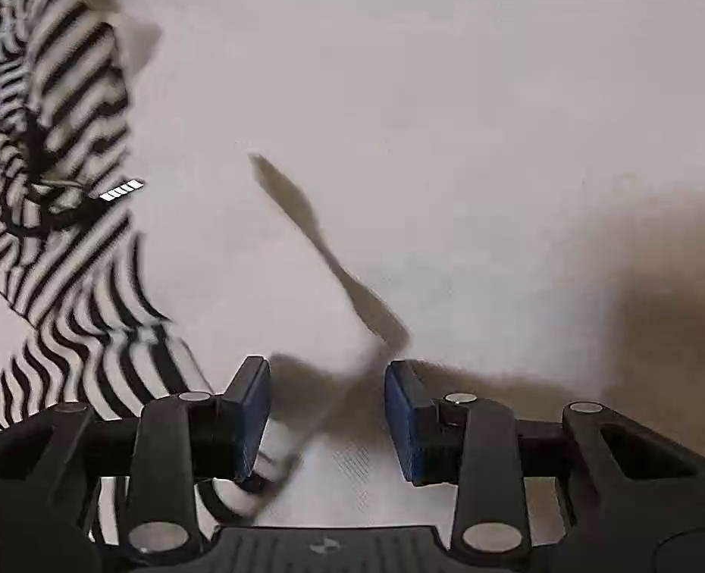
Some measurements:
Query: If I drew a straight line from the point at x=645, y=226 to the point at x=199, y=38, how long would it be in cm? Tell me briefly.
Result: ~19.5 centimetres
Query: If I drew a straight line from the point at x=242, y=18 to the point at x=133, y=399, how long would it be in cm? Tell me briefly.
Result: ~15.8 centimetres
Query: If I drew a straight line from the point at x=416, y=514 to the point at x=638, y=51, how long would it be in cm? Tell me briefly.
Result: ~14.7 centimetres
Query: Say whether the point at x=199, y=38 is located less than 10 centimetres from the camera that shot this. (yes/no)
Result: no
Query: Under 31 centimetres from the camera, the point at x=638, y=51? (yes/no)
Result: yes
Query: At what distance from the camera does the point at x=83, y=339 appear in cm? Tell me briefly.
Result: Roughly 22.8 centimetres.
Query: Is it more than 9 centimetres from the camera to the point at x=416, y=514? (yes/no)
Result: yes
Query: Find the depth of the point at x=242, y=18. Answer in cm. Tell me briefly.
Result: 21.1 centimetres or so.
